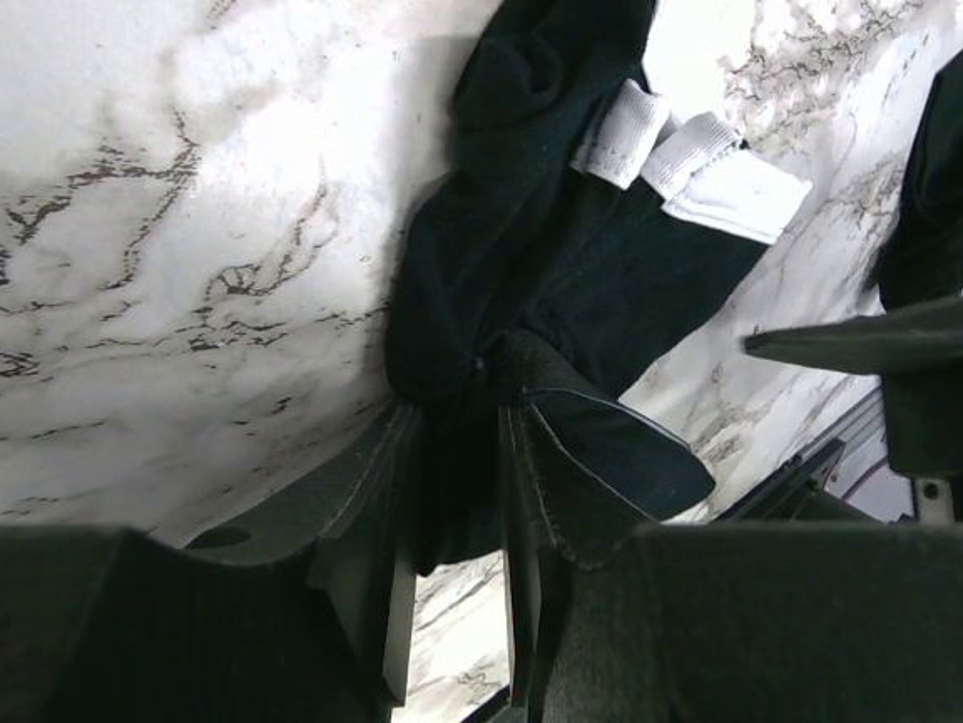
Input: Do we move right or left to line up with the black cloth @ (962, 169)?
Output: right
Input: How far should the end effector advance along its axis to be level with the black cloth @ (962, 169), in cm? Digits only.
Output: 23.6
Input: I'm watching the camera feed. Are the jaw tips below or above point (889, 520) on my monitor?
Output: above
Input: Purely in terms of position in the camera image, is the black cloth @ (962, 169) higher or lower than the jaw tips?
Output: higher
